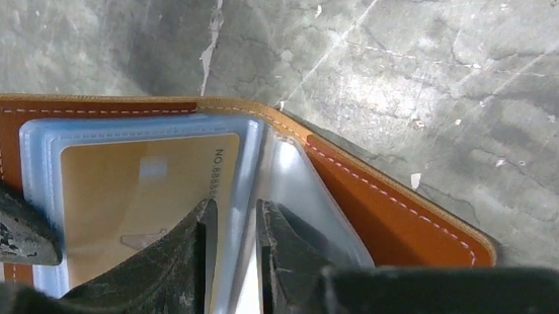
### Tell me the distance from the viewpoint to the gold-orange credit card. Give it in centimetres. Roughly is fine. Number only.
13

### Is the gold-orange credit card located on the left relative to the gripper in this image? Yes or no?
yes

